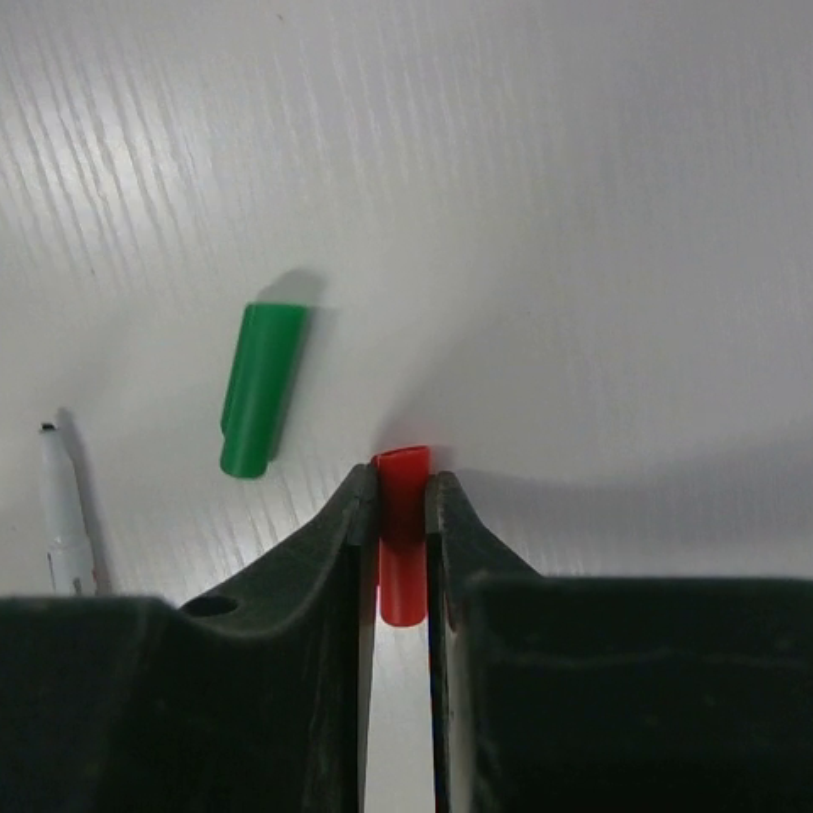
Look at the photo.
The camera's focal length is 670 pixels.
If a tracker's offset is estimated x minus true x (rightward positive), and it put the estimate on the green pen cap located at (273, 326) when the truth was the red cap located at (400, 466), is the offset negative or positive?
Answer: negative
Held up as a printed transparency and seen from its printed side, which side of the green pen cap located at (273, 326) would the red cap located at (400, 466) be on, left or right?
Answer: right
